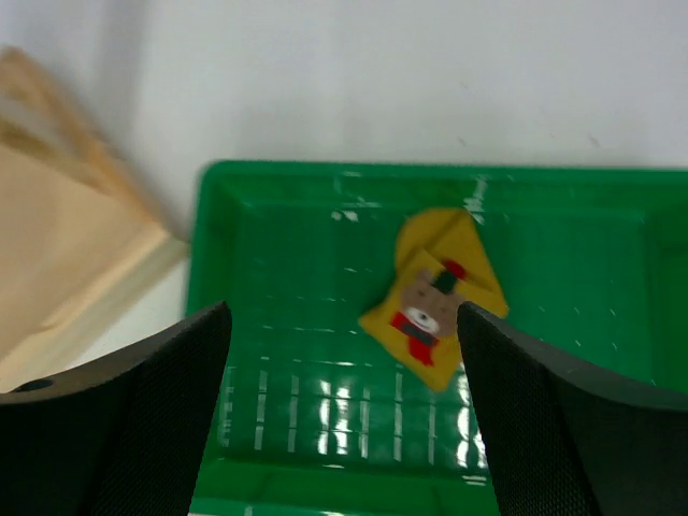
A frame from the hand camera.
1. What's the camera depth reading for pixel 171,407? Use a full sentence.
The distance from the camera to pixel 171,407 is 3.9 inches.
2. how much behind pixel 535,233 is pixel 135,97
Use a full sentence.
The depth offset of pixel 135,97 relative to pixel 535,233 is 2.6 inches.
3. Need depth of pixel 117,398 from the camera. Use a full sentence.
Relative to the camera, pixel 117,398 sits at a depth of 3.0 inches.
